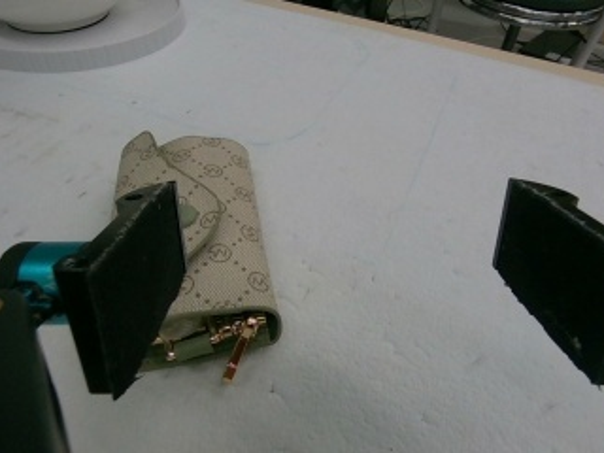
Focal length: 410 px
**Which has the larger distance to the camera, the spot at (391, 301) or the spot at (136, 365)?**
The spot at (391, 301).

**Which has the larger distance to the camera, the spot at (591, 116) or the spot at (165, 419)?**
The spot at (591, 116).

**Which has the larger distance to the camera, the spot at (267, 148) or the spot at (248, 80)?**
The spot at (248, 80).

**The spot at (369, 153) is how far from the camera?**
241mm.

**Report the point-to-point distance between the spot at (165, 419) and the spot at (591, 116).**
322mm.

